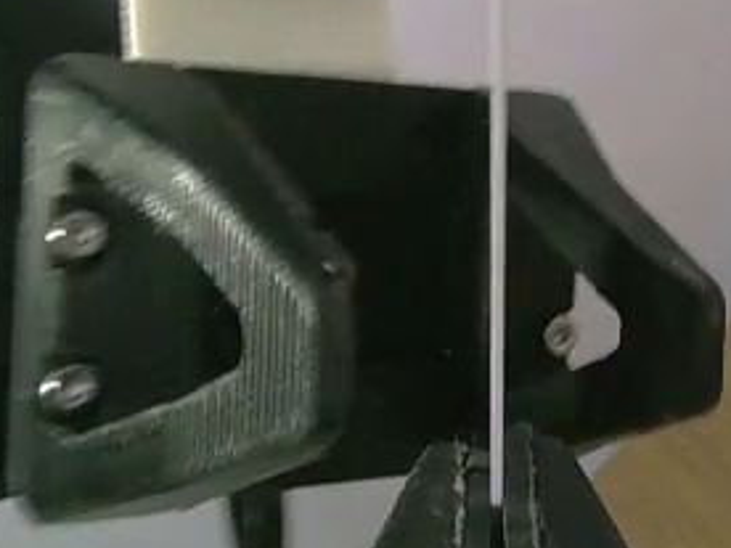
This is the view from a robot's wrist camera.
Kindly provide the distance between pixel column 221, row 536 and pixel column 409, row 17.
[A] 88 cm
[B] 193 cm
[C] 18 cm
[D] 40 cm
D
Does pixel column 221, row 536 appear deeper in the image than pixel column 274, row 276?
[A] No
[B] Yes
B
pixel column 554, row 107 further from lens than pixel column 409, row 17
[A] No
[B] Yes
A
Find the depth of pixel column 605, row 414.
[A] 6 cm
[B] 9 cm
[C] 21 cm
[D] 13 cm
D
